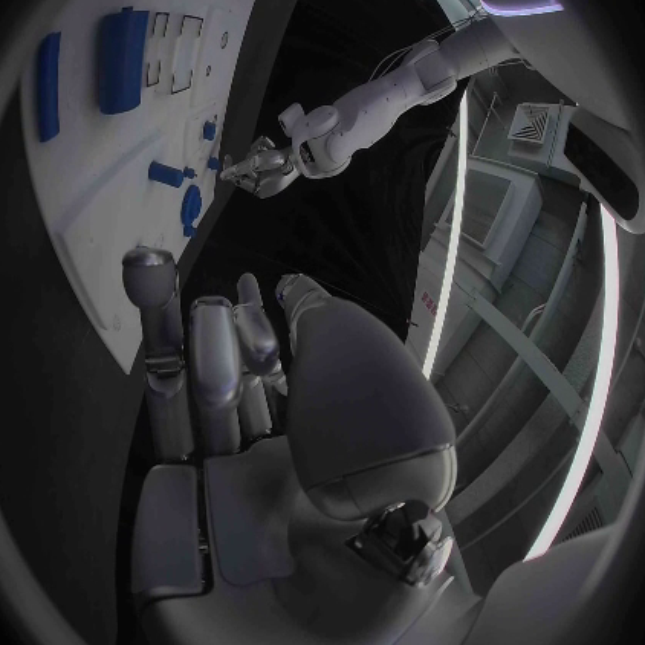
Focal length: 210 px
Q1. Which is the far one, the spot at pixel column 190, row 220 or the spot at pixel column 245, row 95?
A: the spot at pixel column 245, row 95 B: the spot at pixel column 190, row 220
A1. A

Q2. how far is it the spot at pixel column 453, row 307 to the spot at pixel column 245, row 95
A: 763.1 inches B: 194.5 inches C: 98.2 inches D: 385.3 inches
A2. C

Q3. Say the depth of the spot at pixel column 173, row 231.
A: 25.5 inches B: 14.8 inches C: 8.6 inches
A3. C

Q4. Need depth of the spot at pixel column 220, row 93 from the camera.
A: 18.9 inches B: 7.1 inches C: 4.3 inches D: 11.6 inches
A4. B

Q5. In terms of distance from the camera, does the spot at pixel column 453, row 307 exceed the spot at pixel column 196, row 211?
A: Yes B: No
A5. A

